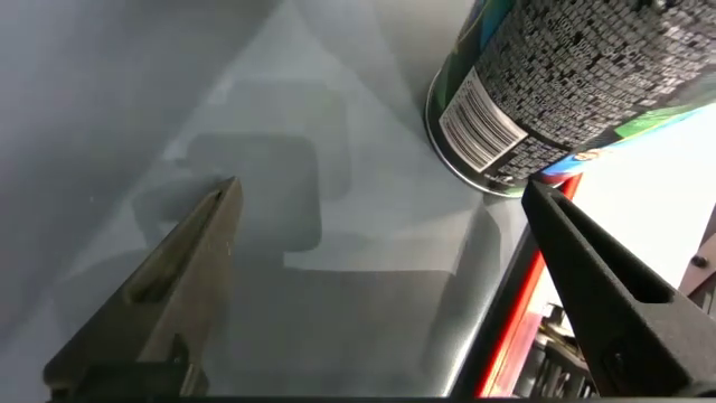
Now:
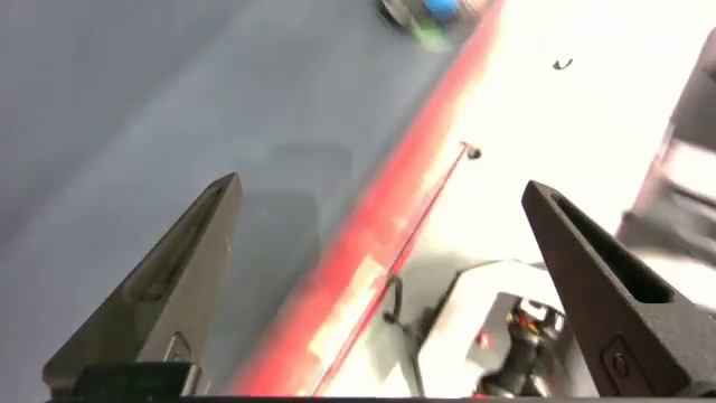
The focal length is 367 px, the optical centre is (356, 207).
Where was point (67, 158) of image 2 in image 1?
out of view
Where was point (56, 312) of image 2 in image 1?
out of view
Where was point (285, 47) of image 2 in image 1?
[302, 168]
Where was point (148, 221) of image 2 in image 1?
out of view
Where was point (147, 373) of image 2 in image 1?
on the gripper
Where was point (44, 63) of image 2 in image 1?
out of view
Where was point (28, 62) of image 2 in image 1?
out of view
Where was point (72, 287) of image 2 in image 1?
out of view
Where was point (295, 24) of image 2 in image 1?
[314, 120]
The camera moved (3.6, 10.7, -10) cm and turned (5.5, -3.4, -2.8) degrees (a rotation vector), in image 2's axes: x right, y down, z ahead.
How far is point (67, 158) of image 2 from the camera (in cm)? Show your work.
Same point in image 1: out of view, so can't triangulate
Depth by eye ≈ 21.8 cm
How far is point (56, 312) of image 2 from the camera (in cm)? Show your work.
Same point in image 1: out of view, so can't triangulate
Depth by eye ≈ 18.7 cm
